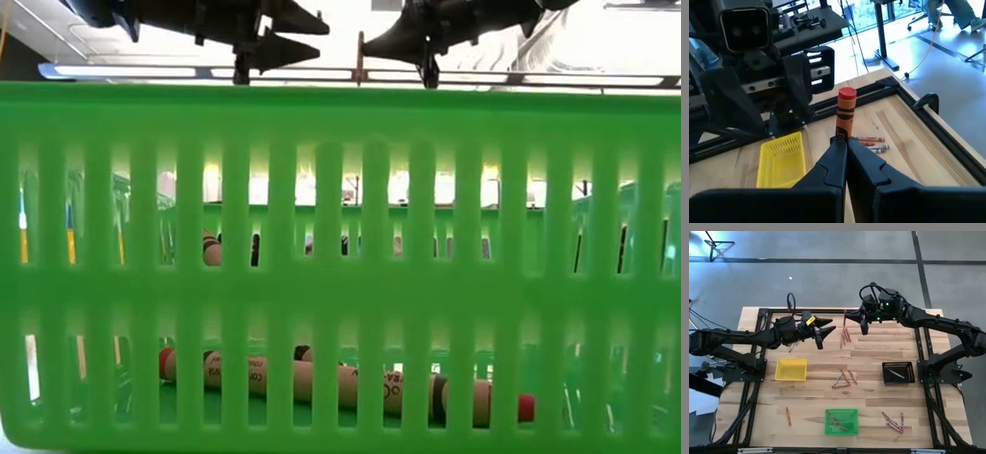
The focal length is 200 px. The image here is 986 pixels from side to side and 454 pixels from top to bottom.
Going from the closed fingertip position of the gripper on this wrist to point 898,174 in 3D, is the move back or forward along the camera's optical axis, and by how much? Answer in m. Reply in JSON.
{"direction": "back", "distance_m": 0.043}

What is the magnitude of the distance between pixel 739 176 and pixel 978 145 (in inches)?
60.78

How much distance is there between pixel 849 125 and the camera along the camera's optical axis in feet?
0.33

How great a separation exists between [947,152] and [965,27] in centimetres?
304.7

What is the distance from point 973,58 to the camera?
2.27 metres

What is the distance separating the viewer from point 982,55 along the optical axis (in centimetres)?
226.9

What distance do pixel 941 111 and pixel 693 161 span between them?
1802mm

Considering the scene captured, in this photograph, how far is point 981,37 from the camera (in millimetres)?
2579

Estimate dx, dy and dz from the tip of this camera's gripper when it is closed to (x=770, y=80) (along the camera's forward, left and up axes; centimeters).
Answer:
(10.2, 7.7, 5.2)

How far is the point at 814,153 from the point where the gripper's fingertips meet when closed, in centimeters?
44.5

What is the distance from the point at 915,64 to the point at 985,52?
0.73 metres

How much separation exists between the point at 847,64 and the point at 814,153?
2446mm

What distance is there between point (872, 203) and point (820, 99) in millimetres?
683

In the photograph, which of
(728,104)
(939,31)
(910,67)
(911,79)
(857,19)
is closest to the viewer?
(728,104)

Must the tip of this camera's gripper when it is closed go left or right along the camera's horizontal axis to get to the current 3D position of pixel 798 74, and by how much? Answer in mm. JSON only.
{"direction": "left", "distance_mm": 44}

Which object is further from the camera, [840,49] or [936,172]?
[840,49]

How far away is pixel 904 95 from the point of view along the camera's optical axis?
0.62 m

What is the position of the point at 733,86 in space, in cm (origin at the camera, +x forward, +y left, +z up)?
(17.0, 9.0, 2.2)

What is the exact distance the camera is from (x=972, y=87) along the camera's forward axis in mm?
1913

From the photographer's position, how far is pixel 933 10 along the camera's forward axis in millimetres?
2840

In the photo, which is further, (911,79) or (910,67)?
(910,67)

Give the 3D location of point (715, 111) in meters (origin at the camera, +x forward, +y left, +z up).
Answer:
(0.176, 0.111, 0.000)

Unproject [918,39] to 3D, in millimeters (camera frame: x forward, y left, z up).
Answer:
(2954, -1176, 1037)

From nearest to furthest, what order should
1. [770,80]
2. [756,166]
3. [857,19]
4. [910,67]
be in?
1. [770,80]
2. [756,166]
3. [910,67]
4. [857,19]

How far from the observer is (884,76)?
75.2 cm

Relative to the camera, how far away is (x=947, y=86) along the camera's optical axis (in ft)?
6.63

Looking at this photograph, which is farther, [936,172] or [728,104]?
[936,172]
